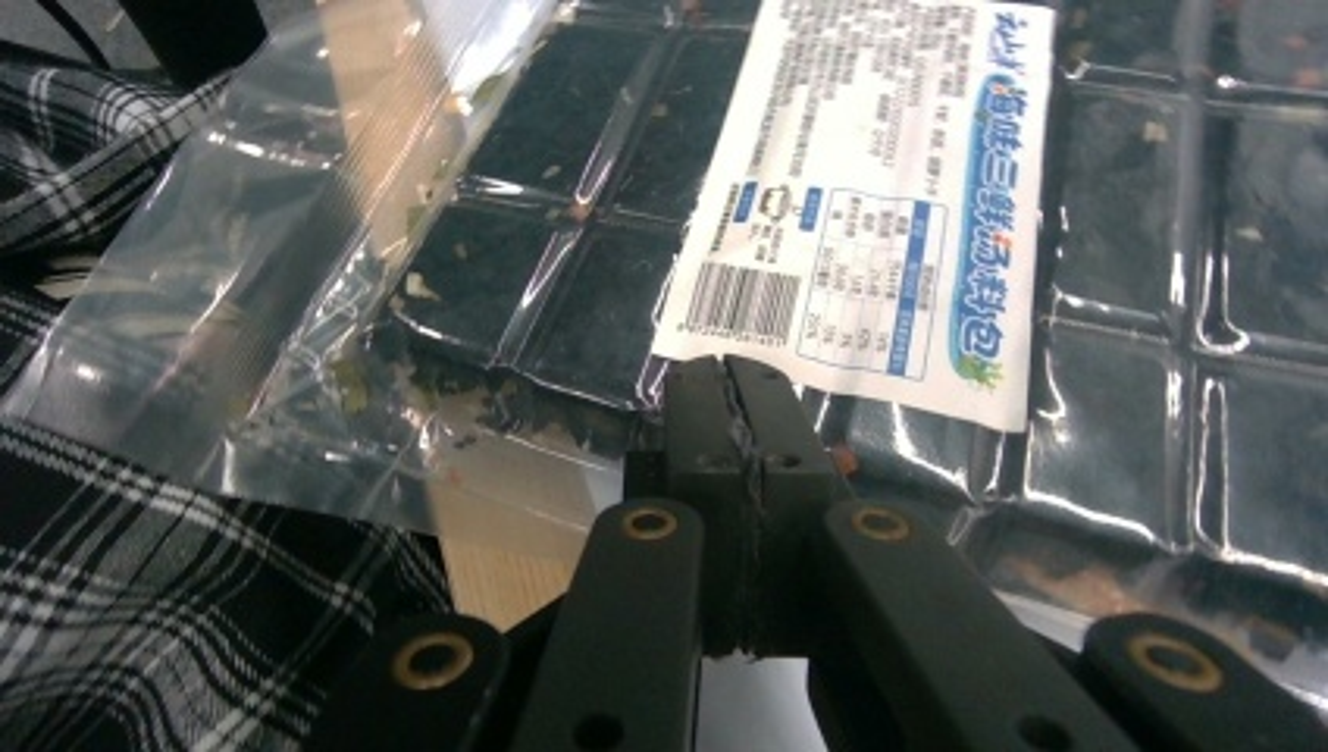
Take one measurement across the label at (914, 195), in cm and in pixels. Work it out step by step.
True size ≈ 6.5 cm
Endpoints: (712, 154), (1037, 221)
Size in pixels = √((1037 − 712)² + (221 − 154)²) = 332 px
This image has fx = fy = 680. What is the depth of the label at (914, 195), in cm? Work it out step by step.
Distance from the camera = focal length × true size ÷ size in pixels = 680 × 6.5 ÷ 332 = 13.3 cm
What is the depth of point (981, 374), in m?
0.10
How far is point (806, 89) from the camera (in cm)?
15.5
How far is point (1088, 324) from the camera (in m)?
0.11
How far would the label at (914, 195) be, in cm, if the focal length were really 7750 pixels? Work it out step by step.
Distance from the camera = focal length × true size ÷ size in pixels = 7750 × 6.5 ÷ 332 = 151.7 cm
